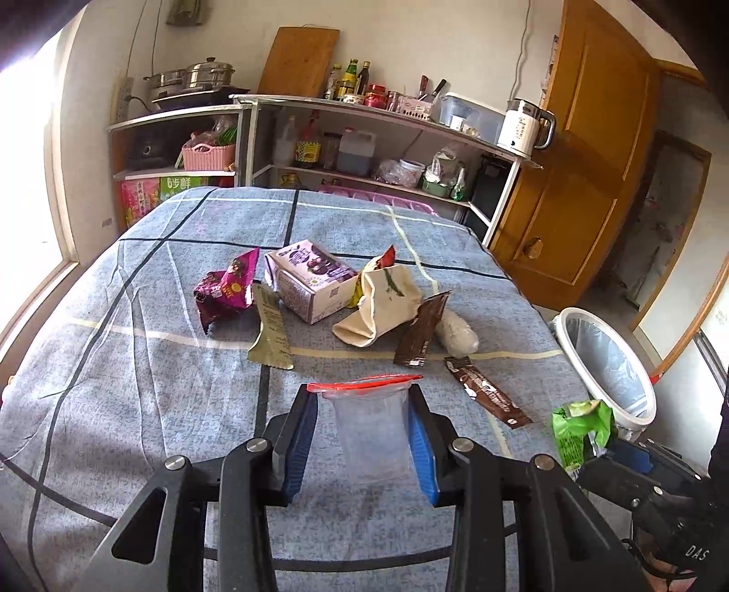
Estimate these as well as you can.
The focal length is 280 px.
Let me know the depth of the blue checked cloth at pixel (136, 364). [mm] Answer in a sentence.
From where the picture was taken, the blue checked cloth at pixel (136, 364) is about 159 millimetres away.
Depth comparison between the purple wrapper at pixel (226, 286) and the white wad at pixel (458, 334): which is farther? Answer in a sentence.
Depth comparison of the purple wrapper at pixel (226, 286) and the white wad at pixel (458, 334): the farther is the white wad.
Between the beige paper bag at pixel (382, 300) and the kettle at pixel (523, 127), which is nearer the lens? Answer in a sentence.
Measured from the camera, the closer of the kettle at pixel (523, 127) and the beige paper bag at pixel (382, 300) is the beige paper bag.
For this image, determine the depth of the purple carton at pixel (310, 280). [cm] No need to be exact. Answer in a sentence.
The distance between the lens and the purple carton at pixel (310, 280) is 22 centimetres.
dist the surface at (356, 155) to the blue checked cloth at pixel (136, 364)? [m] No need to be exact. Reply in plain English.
Straight-line distance, the surface at (356, 155) to the blue checked cloth at pixel (136, 364): 1.23 metres.
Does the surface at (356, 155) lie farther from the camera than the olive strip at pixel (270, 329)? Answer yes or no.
Yes.
